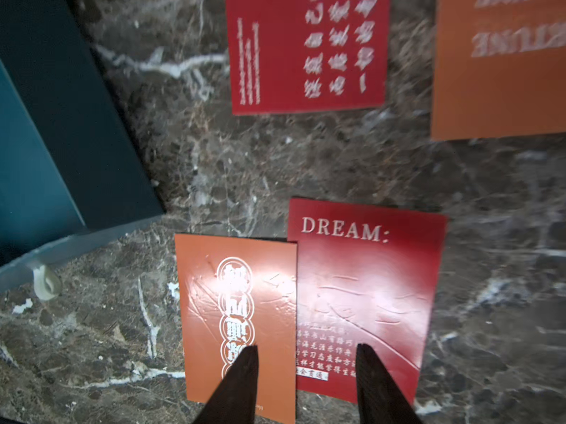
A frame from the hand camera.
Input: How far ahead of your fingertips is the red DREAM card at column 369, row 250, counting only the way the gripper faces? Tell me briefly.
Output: Around 73 mm forward.
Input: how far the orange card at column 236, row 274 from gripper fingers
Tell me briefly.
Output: The gap is 103 mm.
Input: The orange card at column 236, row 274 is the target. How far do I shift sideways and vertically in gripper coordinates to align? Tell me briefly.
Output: The gripper should go 52 mm left and 29 mm down.
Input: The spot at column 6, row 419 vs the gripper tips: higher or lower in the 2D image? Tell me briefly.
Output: The spot at column 6, row 419 is lower in the 2D image.
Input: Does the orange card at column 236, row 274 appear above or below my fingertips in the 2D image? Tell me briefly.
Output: The orange card at column 236, row 274 appears above the fingertips in the 2D image.
